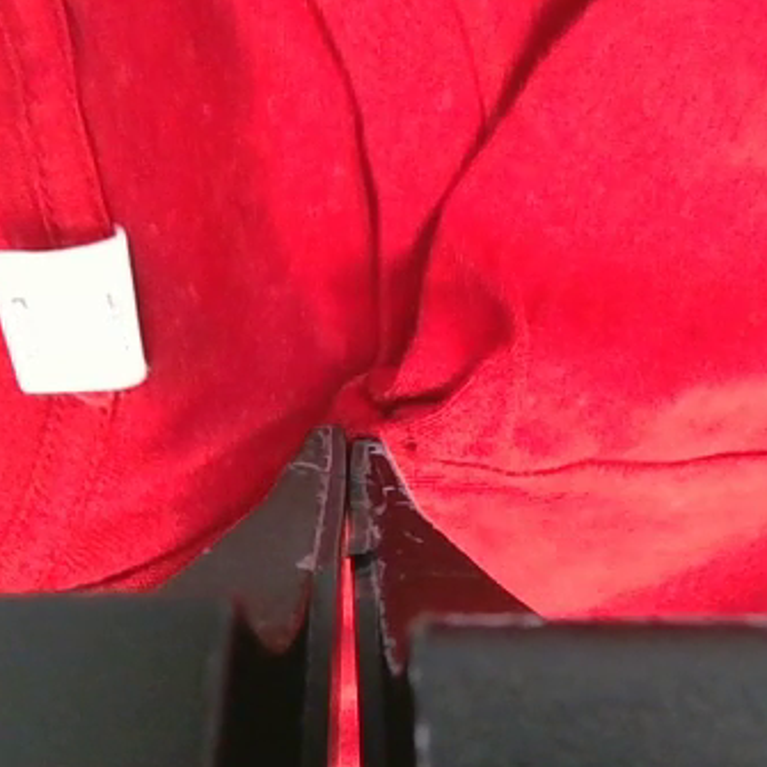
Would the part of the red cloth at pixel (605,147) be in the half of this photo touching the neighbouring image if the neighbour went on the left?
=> no
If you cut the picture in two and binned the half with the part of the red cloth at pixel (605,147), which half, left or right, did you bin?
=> right
